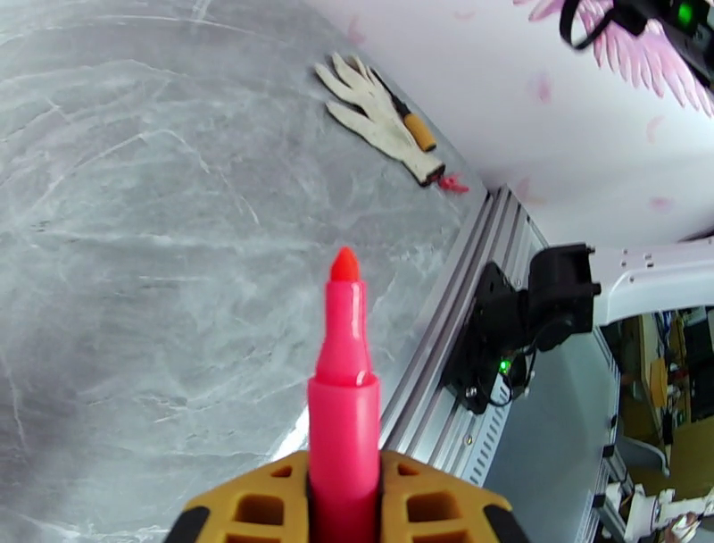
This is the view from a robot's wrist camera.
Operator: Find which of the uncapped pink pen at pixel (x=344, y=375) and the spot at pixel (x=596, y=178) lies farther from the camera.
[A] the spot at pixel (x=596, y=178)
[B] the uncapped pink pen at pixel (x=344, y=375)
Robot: [A]
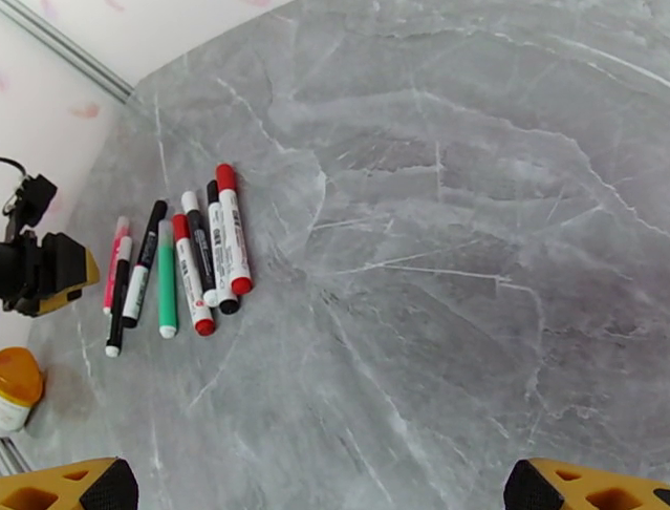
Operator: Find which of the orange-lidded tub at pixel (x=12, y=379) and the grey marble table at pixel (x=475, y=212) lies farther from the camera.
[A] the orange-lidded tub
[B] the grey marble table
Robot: [A]
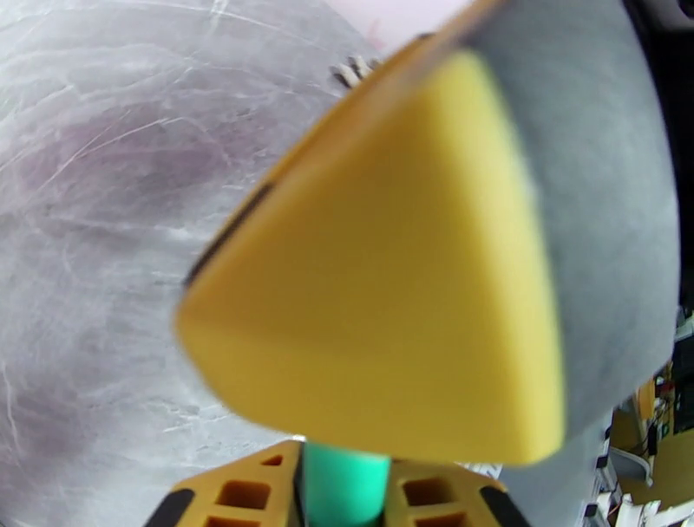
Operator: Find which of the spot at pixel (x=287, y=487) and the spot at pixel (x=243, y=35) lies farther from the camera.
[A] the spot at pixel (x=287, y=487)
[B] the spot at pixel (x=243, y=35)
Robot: [B]
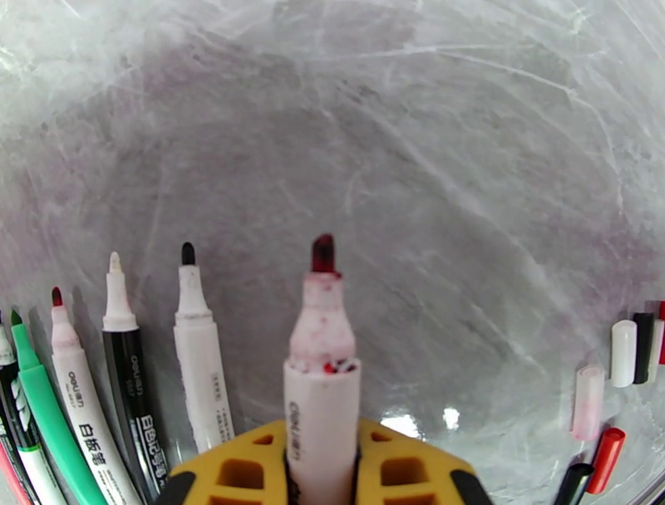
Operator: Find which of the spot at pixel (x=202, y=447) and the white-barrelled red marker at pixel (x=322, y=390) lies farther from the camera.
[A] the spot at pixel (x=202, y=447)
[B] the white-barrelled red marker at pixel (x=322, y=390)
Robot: [A]
